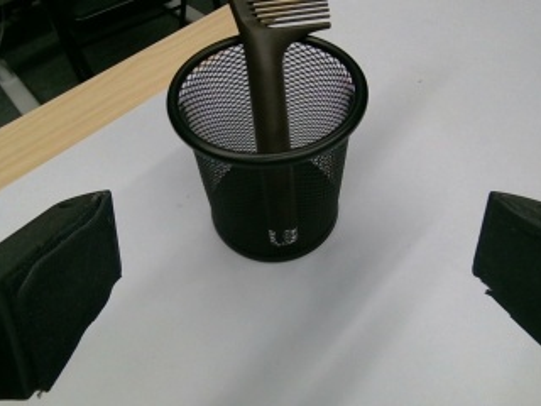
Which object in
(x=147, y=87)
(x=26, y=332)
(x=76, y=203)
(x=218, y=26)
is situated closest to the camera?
(x=26, y=332)

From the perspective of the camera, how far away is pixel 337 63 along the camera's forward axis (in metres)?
0.18

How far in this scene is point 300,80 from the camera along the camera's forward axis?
206 millimetres

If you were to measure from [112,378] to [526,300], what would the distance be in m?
0.19

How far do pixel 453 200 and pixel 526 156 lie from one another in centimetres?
7.1

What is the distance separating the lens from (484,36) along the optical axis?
342 mm

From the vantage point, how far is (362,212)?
0.790 feet

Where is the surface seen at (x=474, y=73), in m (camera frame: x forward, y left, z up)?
(0.313, -0.175, 0.111)

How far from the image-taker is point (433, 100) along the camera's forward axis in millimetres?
297

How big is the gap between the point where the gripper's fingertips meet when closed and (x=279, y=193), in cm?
5.4

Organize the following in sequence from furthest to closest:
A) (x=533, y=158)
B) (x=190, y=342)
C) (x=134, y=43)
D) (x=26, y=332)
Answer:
(x=134, y=43) > (x=533, y=158) > (x=190, y=342) > (x=26, y=332)

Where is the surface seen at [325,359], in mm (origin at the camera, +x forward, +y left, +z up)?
(191, -29, -82)

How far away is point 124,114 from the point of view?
339mm

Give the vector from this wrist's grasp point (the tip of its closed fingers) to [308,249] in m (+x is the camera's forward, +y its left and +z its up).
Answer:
(0.108, -0.013, -0.020)

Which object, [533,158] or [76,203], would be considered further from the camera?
[533,158]

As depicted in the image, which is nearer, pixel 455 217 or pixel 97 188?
pixel 455 217

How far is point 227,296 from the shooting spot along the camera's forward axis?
21.3 centimetres

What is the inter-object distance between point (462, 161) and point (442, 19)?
7.35 inches

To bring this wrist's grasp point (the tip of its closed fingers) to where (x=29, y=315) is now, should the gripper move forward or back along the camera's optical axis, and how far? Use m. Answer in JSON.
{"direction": "back", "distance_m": 0.052}

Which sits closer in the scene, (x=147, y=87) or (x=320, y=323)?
(x=320, y=323)

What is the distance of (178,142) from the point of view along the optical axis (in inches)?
11.17

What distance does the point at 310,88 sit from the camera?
20.6cm

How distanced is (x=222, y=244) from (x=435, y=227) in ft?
0.44

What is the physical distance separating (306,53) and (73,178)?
0.630 ft

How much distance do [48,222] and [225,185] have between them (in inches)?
3.83

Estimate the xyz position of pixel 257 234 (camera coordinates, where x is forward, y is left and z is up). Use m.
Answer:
(0.201, 0.007, -0.017)

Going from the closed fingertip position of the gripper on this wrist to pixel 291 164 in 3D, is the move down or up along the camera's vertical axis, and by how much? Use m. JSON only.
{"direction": "up", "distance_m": 0.022}
